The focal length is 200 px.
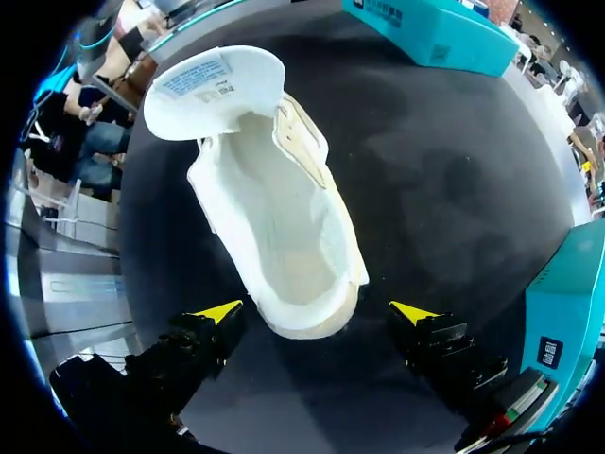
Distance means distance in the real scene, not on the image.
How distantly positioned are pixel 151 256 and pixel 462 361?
356 mm

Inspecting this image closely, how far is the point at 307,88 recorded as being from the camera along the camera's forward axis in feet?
0.78

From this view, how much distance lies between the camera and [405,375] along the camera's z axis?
173 mm

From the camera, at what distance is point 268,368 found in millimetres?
191

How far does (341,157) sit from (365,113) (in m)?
0.08

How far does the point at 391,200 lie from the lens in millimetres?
203

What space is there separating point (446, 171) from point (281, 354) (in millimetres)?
292

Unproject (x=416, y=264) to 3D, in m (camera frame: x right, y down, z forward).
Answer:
(0.106, 0.034, 0.191)

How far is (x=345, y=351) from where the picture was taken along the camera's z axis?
0.610ft

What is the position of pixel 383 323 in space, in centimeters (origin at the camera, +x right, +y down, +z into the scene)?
(7.1, 9.6, 18.6)

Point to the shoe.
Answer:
(284, 218)

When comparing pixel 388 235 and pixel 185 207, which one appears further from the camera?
pixel 185 207

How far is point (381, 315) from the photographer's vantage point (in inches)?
7.40

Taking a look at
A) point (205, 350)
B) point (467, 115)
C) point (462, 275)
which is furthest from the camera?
point (467, 115)

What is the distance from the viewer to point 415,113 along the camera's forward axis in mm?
215

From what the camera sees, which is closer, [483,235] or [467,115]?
[483,235]

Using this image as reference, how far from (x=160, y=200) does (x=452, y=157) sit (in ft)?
1.40

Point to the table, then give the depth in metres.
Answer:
[454,189], 0.196 metres

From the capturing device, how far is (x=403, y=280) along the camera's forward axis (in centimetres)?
19.0
